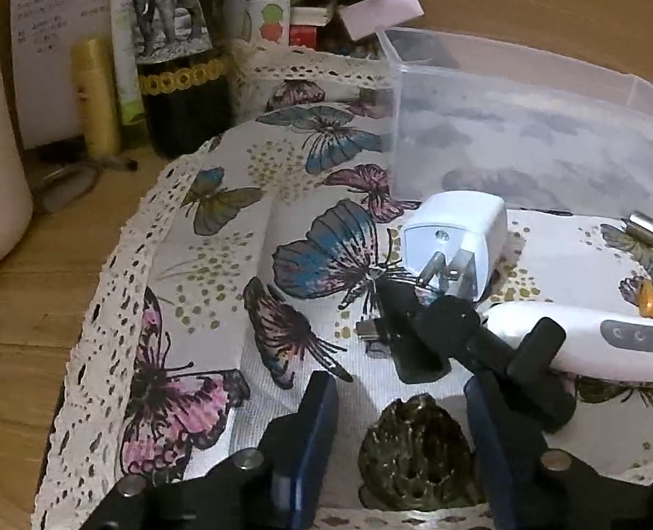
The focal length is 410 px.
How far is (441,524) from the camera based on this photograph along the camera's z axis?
0.286 ft

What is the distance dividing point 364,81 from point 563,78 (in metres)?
0.181

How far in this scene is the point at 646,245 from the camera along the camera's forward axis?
18.4 centimetres

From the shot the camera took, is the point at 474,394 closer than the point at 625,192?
Yes

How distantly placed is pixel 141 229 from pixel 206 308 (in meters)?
0.078

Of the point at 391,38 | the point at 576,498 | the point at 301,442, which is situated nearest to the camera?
the point at 576,498

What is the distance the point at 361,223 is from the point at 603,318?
0.116 meters

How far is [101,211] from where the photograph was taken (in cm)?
23.1

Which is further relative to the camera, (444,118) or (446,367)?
(444,118)

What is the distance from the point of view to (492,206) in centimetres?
14.6

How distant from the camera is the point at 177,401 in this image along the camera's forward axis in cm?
12.2

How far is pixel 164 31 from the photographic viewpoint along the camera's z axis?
21.4 centimetres

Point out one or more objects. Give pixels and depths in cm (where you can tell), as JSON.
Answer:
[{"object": "black clip", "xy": [470, 344], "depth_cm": 11.9}, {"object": "dark wine bottle", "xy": [174, 8], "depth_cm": 20.6}, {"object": "white plug adapter", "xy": [457, 245], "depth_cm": 14.5}, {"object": "clear plastic box", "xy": [562, 146]}, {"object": "butterfly cloth", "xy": [207, 278], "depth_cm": 15.8}, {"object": "yellow tube", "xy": [95, 97], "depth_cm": 25.6}]

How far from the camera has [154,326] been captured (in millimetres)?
145

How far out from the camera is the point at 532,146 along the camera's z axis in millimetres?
178

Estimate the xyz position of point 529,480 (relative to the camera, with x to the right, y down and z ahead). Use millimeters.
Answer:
(39, 44, 65)

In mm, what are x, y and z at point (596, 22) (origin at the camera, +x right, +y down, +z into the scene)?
(306, -304, 340)

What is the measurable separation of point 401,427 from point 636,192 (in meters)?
0.210
